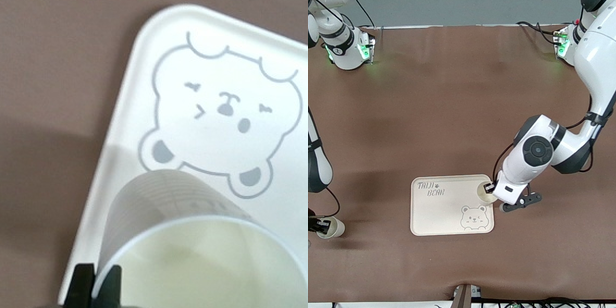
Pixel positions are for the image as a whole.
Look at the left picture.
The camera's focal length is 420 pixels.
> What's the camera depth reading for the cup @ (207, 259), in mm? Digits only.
212
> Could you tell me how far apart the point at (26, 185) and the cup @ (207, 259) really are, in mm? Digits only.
115
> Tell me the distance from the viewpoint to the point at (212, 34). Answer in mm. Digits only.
257
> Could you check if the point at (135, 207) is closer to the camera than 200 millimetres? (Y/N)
Y
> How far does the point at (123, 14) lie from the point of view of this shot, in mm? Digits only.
246
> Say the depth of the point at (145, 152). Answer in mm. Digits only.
261
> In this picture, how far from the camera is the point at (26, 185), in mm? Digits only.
251
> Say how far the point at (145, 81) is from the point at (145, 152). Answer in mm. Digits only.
44
